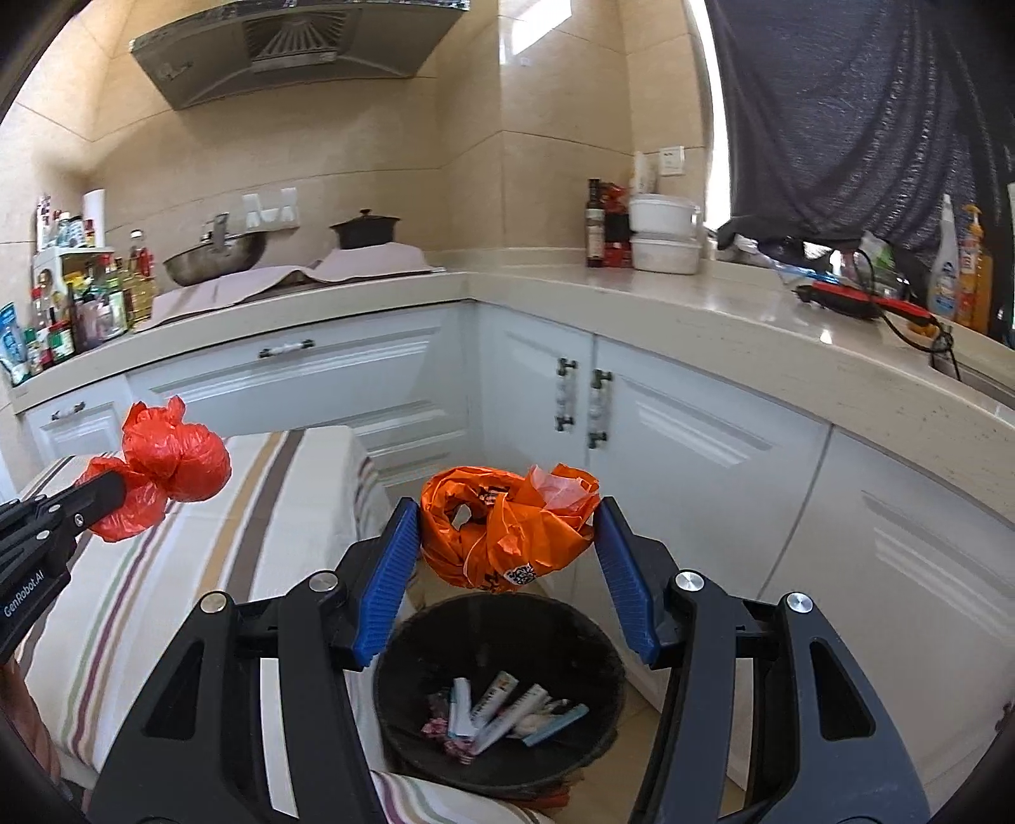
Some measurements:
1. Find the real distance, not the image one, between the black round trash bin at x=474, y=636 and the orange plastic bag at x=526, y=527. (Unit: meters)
0.438 m
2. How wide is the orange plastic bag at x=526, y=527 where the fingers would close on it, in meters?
0.051 m
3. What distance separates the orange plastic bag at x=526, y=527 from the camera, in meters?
0.108 m
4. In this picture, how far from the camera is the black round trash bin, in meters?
0.452 m
